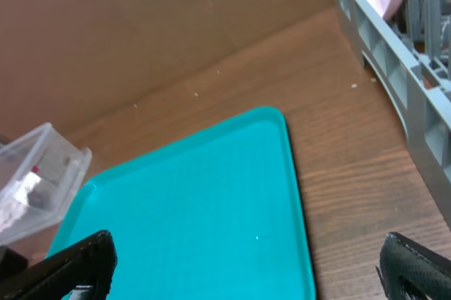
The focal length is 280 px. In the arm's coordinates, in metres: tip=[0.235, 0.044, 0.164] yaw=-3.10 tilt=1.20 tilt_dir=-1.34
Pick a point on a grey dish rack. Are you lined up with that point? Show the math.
Grey dish rack: pixel (439, 14)
Where the gripper would land if it went straight down: below the image
Offset right in the image ≈ 0.163 m
Offset up in the image ≈ 0.250 m
Image right, in the arm's axes = (cos(yaw), sin(yaw)) = (cos(-3.10), sin(-3.10)) = (-0.999, -0.042)
Image up, in the arm's axes = (-sin(yaw), cos(yaw)) = (0.042, -0.999)
Move = offset right · image right + offset up · image up = 0.163 · (-0.999, -0.042) + 0.250 · (0.042, -0.999) = (-0.152, -0.257) m
New position = tip + move = (0.235, 0.044) + (-0.152, -0.257) = (0.083, -0.213) m
Distance to move = √((-0.152)² + (-0.257)²) = 0.299 m
Lined up (within 0.02 m)? 0.299 ≥ 0.02, so no
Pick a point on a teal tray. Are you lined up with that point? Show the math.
Teal tray: pixel (195, 205)
Where the gripper would land if it went straight down: below the image
Offset right in the image ≈ -0.169 m
Offset up in the image ≈ 0.150 m
Image right, in the arm's axes = (cos(yaw), sin(yaw)) = (cos(-3.10), sin(-3.10)) = (-0.999, -0.042)
Image up, in the arm's axes = (-sin(yaw), cos(yaw)) = (0.042, -0.999)
Move = offset right · image right + offset up · image up = -0.169 · (-0.999, -0.042) + 0.150 · (0.042, -0.999) = (0.175, -0.143) m
New position = tip + move = (0.235, 0.044) + (0.175, -0.143) = (0.410, -0.099) m
Distance to move = √(0.175² + (-0.143)²) = 0.226 m
Lined up (within 0.02 m)? 0.226 ≥ 0.02, so no
